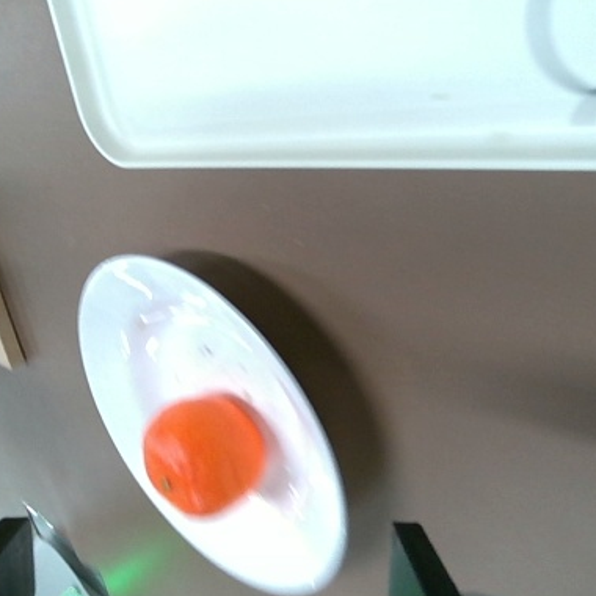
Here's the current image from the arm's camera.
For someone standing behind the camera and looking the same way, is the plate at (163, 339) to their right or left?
Left.
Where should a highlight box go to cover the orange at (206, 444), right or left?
Left.
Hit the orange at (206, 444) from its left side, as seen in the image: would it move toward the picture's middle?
Yes.
